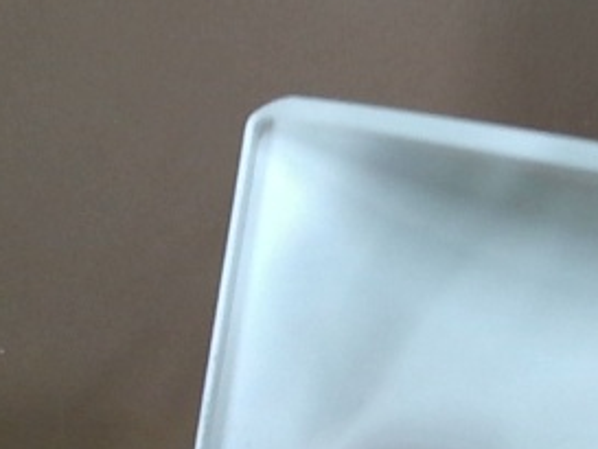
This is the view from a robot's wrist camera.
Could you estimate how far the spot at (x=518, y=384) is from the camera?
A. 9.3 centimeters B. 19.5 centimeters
B. 19.5 centimeters
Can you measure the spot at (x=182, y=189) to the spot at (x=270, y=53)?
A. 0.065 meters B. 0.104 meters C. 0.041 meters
A. 0.065 meters
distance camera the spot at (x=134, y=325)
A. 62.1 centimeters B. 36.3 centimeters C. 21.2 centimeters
B. 36.3 centimeters
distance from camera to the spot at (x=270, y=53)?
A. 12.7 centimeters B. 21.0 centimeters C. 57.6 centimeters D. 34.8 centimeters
D. 34.8 centimeters
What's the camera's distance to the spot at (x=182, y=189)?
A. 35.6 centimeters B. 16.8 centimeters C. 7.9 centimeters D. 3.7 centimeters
A. 35.6 centimeters
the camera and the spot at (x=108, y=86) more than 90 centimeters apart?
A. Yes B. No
B. No
